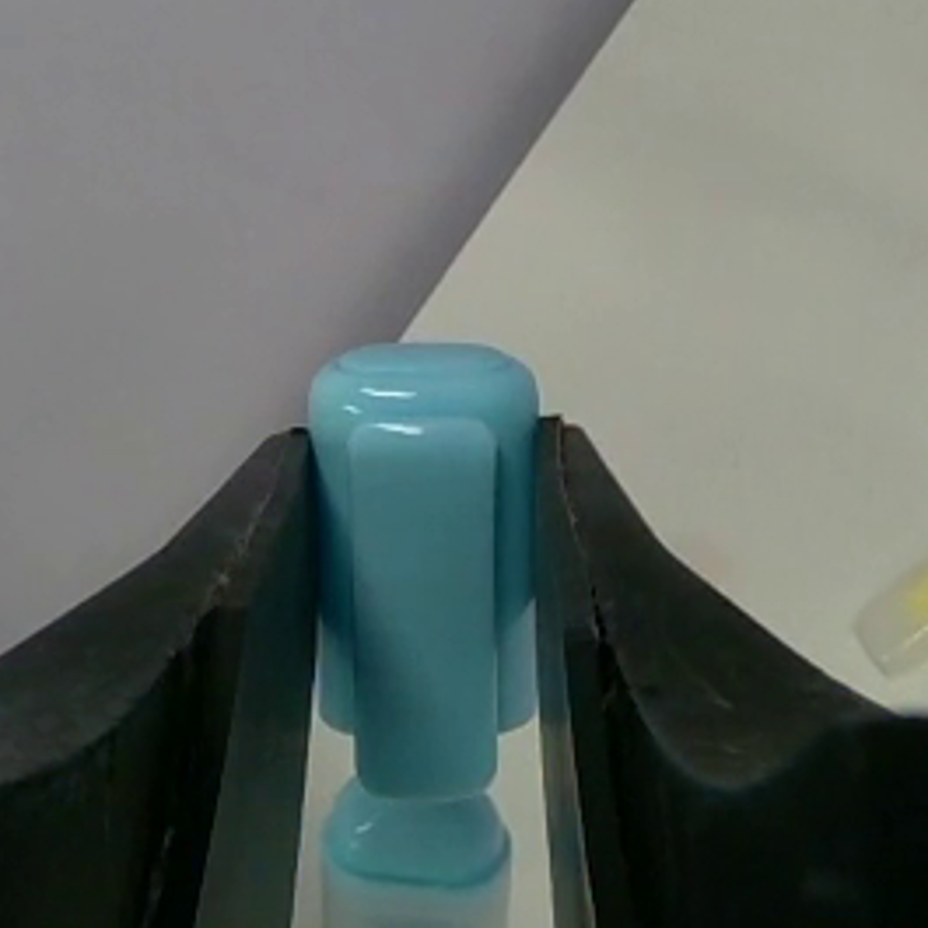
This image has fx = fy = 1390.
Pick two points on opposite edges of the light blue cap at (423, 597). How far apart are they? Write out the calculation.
Physical size ≈ 4.9 cm
Opposite edges: (423, 344), (423, 796)
Size in pixels = 796 - 344 = 452 px
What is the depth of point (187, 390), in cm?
63.3
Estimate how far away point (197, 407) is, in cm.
63.9
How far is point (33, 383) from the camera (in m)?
0.592
